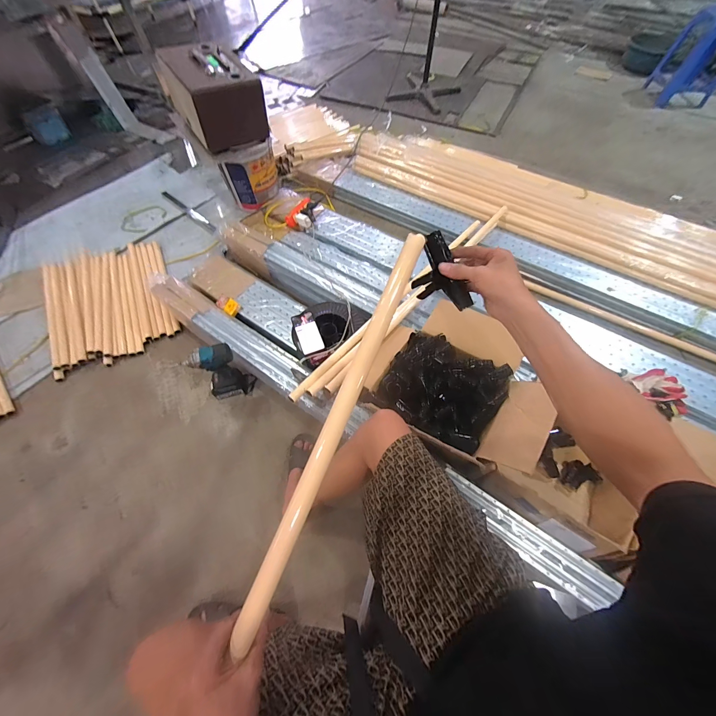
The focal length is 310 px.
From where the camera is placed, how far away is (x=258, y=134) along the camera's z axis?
1.328 metres

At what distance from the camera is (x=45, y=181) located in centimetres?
177.8

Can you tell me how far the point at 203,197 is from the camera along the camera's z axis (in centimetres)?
176.5

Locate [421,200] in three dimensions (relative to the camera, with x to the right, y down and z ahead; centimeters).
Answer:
(31.0, -77.5, 151.2)

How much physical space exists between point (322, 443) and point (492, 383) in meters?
0.647

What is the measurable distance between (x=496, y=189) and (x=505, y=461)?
1.337 meters

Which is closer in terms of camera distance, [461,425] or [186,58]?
[461,425]

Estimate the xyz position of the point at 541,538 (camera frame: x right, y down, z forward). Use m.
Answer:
(0.448, 0.440, 0.751)

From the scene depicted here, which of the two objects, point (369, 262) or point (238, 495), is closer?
point (238, 495)

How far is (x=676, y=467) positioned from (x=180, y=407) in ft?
4.020

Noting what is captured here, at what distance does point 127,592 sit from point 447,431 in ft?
3.262

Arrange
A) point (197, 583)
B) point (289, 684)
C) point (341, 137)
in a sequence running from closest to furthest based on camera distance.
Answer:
point (289, 684), point (197, 583), point (341, 137)

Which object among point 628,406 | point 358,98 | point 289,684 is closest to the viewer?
point 628,406

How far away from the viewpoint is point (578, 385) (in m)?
0.364

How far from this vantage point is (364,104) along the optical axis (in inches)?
82.77

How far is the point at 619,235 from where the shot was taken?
4.285 ft

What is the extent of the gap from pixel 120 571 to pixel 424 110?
2777mm

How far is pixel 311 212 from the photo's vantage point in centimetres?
145.7

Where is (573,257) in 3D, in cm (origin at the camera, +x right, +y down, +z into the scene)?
(89.6, -41.7, 128.0)

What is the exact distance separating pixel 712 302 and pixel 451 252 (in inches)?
52.99

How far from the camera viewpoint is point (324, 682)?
0.404 meters

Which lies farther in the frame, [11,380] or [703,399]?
[11,380]

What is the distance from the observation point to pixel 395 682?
38.3cm
